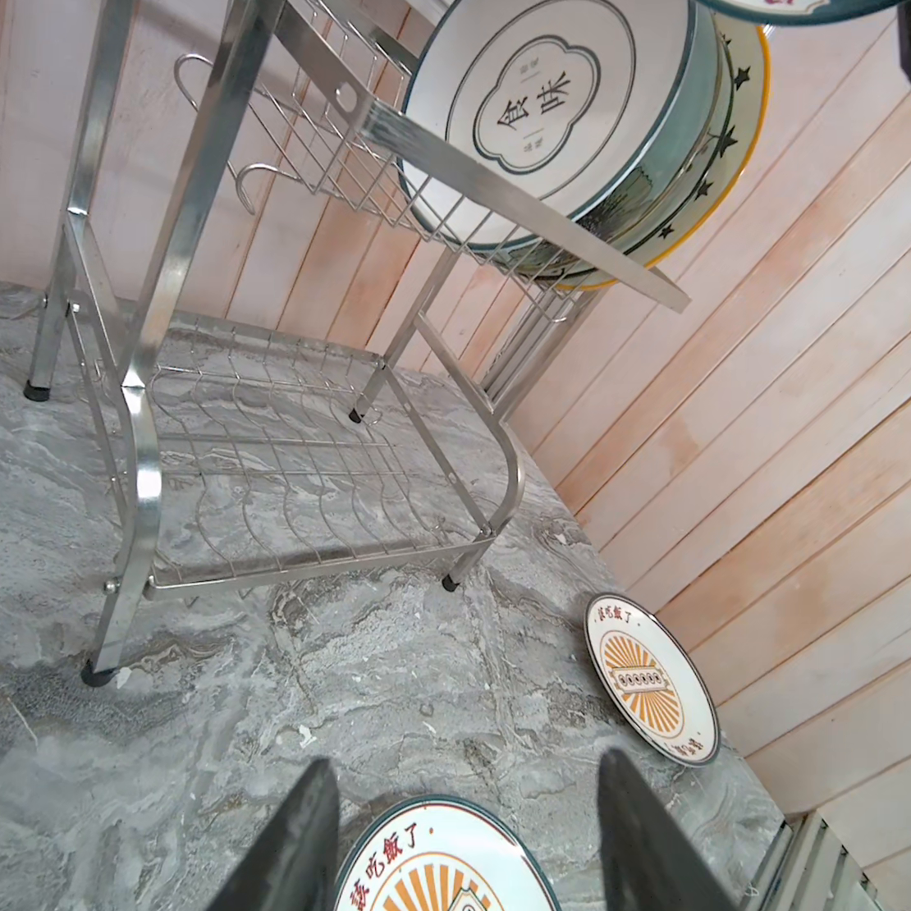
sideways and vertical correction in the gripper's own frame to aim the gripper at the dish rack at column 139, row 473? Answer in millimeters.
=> Left 155 millimeters, then down 32 millimeters.
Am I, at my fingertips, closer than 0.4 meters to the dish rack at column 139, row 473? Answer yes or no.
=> yes
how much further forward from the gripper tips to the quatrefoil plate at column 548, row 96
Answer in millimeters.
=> About 345 millimeters.
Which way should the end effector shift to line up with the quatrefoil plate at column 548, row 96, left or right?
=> Right!
